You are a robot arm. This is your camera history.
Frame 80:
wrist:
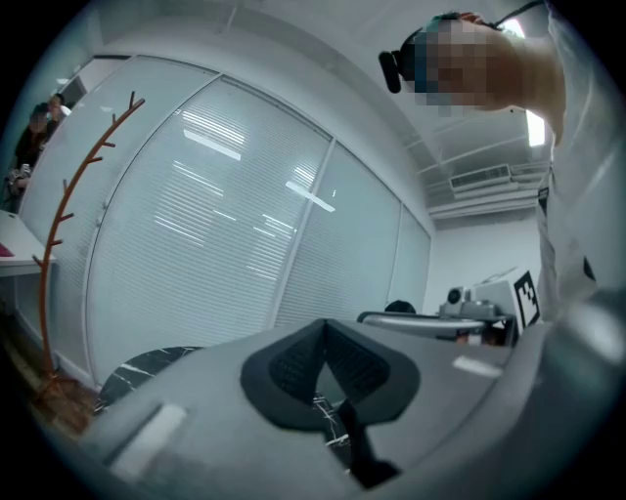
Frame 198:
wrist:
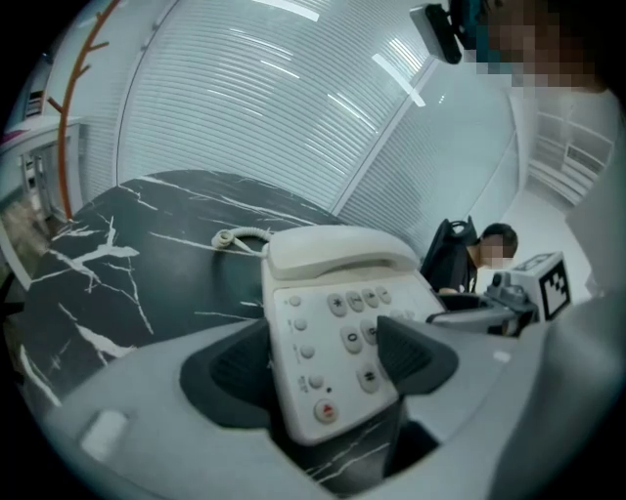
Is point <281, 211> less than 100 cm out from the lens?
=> Yes
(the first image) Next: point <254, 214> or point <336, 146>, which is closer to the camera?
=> point <254, 214>
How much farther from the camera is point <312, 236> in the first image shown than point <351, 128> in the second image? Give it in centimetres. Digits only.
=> 62.5
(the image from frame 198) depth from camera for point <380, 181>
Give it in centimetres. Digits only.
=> 66.6
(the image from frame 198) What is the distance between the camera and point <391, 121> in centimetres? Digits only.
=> 49.1
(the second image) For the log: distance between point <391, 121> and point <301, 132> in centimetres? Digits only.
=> 40.7
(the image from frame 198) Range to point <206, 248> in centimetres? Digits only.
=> 19.4
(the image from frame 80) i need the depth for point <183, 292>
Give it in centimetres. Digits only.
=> 67.3
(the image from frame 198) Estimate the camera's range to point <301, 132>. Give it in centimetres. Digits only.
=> 52.8
